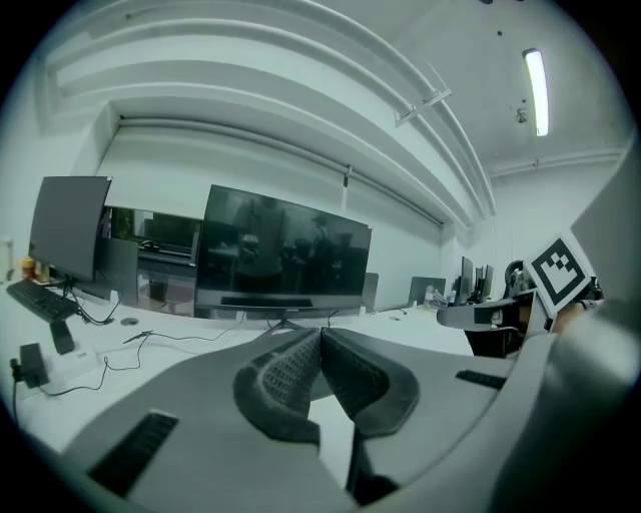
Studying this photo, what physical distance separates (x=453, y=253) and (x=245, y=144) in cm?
274.9

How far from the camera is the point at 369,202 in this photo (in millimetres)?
1278

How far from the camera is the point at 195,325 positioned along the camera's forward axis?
1.427ft

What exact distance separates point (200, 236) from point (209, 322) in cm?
34.2

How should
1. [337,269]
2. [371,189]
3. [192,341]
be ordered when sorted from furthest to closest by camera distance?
[371,189]
[337,269]
[192,341]

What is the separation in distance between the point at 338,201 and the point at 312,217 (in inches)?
26.29

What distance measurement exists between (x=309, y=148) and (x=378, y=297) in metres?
1.338

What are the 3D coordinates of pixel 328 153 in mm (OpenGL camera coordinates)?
(50, 748, -1010)

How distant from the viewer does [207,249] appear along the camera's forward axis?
1.264 feet

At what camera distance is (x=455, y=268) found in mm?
1834

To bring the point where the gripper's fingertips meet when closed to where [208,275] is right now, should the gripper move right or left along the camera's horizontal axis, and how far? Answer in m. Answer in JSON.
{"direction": "left", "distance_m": 0.340}

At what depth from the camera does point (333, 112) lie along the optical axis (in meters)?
0.805

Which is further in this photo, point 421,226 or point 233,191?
point 421,226

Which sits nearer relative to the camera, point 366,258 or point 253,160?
point 366,258

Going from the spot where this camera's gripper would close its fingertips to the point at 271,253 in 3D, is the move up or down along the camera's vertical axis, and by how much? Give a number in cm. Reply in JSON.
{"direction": "up", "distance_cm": 5.5}

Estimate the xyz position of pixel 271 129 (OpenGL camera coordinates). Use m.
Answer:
(-0.315, 0.799, -0.789)

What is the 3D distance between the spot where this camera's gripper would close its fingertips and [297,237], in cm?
42.4

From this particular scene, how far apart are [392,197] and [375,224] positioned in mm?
425

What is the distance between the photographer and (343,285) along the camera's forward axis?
0.609 meters

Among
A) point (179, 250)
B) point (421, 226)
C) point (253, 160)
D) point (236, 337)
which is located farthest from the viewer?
point (421, 226)

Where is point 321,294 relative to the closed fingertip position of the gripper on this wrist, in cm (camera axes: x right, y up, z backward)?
(-0.9, -9.6, -45.4)

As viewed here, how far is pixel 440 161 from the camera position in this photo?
1398 millimetres

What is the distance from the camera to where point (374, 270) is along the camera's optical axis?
128.7 cm

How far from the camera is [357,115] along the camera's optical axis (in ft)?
2.681

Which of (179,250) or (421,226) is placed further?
(421,226)

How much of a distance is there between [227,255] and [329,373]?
434 mm

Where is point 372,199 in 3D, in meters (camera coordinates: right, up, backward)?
(0.460, 0.495, -1.299)
